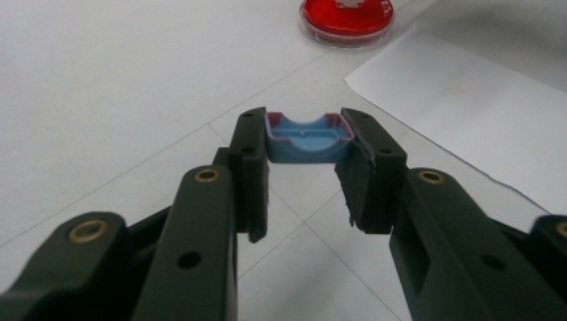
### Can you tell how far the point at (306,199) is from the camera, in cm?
15.9 centimetres.

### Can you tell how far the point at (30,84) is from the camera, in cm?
21.5 centimetres.

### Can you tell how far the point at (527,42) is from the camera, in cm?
23.8 centimetres.

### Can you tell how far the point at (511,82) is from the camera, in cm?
21.1 centimetres.

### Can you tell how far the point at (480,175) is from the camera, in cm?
16.7 centimetres.

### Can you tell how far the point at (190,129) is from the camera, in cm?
19.0 centimetres.

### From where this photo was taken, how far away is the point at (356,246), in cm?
14.4 centimetres.

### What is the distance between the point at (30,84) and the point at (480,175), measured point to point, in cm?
31.4 centimetres.

